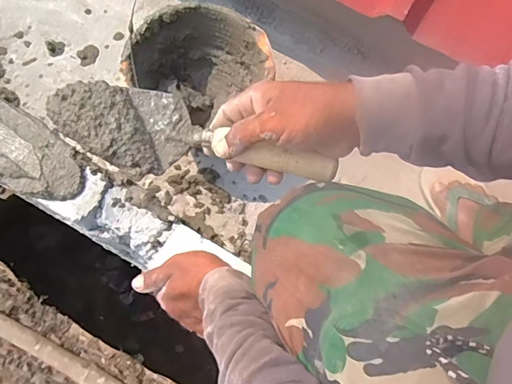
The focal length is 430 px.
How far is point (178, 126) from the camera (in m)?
0.428
